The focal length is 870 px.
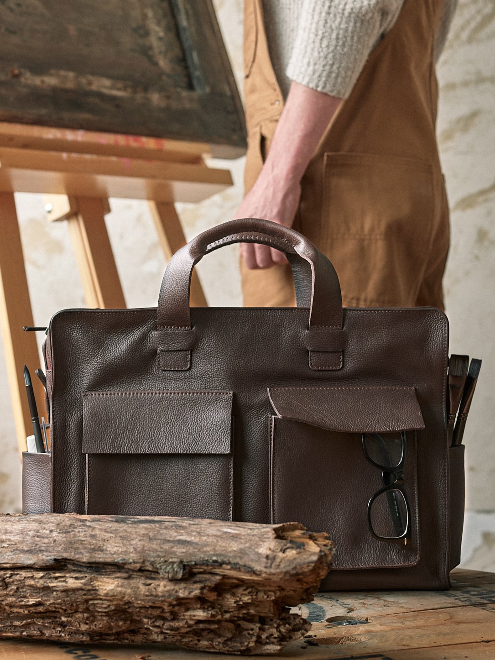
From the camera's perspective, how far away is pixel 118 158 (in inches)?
57.1

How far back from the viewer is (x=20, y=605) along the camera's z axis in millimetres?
689

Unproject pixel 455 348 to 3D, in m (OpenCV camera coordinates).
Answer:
(0.55, 0.05, 2.30)

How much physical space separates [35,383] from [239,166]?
1279 millimetres

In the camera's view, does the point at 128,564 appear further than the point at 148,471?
No

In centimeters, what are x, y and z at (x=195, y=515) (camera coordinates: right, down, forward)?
(-5, 19, 87)

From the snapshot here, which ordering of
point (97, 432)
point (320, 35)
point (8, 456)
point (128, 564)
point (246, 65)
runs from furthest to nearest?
point (8, 456) > point (246, 65) > point (320, 35) > point (97, 432) > point (128, 564)

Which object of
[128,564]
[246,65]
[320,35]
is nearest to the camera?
[128,564]

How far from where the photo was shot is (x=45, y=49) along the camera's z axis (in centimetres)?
144

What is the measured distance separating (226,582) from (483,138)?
190cm

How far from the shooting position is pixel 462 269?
2.31 m

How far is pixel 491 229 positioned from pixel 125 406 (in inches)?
65.1

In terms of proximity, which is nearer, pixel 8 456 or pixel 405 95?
pixel 405 95

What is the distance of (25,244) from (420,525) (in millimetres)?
1744

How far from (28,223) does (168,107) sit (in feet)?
3.18

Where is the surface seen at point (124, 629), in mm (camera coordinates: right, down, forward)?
(-98, 238, 685)

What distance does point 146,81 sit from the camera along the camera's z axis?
1.54 meters

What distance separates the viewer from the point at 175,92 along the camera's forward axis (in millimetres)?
1566

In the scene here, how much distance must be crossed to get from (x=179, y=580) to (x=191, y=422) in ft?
0.77

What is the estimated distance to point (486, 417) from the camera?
2.30 meters

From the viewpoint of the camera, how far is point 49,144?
141 centimetres

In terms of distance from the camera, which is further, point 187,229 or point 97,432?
point 187,229

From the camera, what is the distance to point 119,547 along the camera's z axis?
678 millimetres
